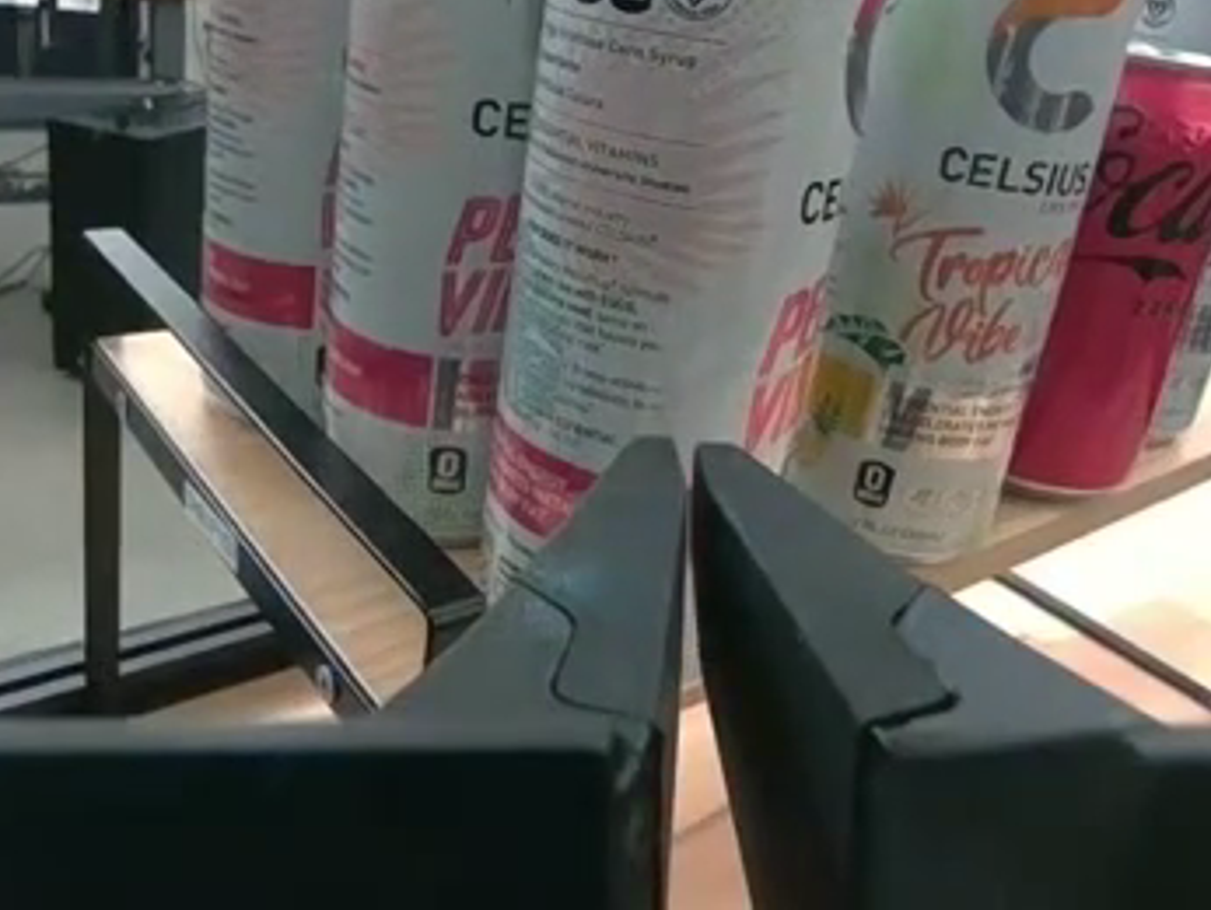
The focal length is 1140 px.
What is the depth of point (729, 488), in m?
0.092
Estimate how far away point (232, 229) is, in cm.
27.6
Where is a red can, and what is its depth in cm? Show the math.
Location: (1160, 190)
Edges: (1074, 490), (1200, 57)
Apparent size = √((1200 − 1074)² + (490 − 57)²) = 451 px
Physical size ≈ 11.8 cm
Distance from the camera = focal length × physical size / apparent size = 1140 × 11.8 / 451 = 29.8 cm
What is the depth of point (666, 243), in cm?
18.7
